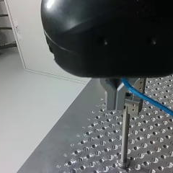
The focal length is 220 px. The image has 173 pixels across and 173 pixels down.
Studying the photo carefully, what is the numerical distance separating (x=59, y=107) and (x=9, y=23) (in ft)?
3.111

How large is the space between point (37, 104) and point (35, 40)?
1.568 ft

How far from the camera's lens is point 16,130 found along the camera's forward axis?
132.0 centimetres

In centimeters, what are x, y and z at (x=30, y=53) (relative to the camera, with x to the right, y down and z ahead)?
(-42.7, -25.1, 171.2)

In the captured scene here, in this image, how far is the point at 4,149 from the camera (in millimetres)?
1216

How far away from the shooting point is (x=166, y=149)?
12.64 inches

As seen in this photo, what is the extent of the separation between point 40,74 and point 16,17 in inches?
18.19

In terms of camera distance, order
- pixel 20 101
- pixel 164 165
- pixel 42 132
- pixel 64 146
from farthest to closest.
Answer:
pixel 20 101 → pixel 42 132 → pixel 64 146 → pixel 164 165

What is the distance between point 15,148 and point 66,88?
57.7cm

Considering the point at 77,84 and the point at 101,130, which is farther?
the point at 77,84

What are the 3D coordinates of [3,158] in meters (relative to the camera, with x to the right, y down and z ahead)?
(-0.435, 0.380, 1.168)

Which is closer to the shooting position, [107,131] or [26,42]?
[107,131]

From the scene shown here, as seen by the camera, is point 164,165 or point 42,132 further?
point 42,132

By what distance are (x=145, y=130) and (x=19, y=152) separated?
0.993 metres

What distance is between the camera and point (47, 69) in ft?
5.709

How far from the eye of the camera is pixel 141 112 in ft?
1.279

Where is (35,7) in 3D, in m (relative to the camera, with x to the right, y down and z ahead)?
(-0.327, -0.510, 1.453)

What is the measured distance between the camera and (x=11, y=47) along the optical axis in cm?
218.6

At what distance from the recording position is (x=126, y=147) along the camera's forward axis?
11.22 inches

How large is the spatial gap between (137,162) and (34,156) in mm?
152

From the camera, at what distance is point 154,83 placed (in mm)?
456

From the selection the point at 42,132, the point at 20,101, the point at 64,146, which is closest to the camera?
the point at 64,146

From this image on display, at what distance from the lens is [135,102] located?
0.227 m
